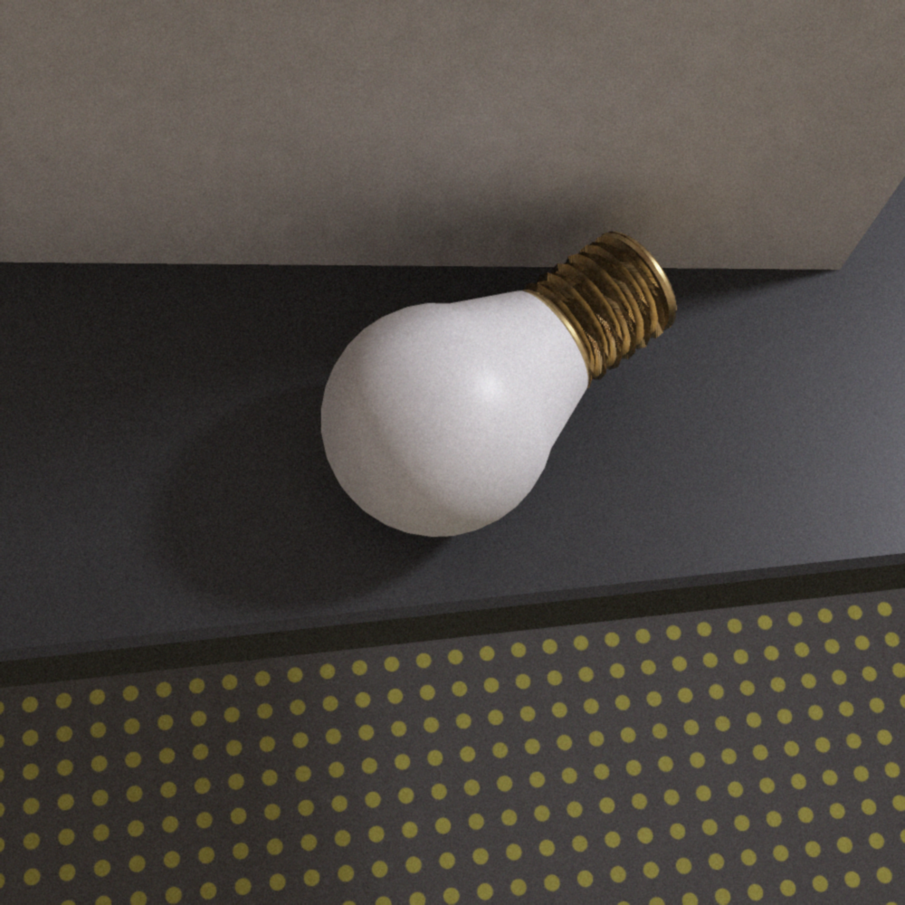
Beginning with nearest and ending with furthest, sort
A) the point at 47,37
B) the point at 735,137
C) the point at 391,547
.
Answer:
1. the point at 47,37
2. the point at 735,137
3. the point at 391,547

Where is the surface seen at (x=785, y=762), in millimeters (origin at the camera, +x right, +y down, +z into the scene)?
(292, 272, 1138)

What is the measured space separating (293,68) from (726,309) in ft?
0.41

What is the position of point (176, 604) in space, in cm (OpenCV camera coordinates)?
(-5.9, 3.3, 27.7)

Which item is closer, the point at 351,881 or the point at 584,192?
the point at 584,192

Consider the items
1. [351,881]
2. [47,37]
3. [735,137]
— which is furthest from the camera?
[351,881]

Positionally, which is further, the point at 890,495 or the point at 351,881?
the point at 351,881

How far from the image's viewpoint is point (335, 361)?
29.9 cm

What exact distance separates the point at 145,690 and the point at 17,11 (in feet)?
3.17

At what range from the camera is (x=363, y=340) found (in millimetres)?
258

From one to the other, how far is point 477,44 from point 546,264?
8.4cm

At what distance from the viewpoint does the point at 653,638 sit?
117.0 cm

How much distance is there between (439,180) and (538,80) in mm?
38

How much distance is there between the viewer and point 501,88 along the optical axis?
24.5 cm

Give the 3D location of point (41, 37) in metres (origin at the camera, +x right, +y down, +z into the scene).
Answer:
(-0.073, -0.073, 0.229)

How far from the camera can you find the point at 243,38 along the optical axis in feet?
0.76

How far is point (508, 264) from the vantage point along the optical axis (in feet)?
1.02

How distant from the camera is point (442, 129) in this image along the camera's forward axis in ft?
0.84

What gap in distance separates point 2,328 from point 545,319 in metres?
0.13

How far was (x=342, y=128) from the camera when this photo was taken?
257mm

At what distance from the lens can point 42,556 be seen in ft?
0.92

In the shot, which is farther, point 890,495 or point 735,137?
point 890,495

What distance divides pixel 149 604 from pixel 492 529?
0.08m
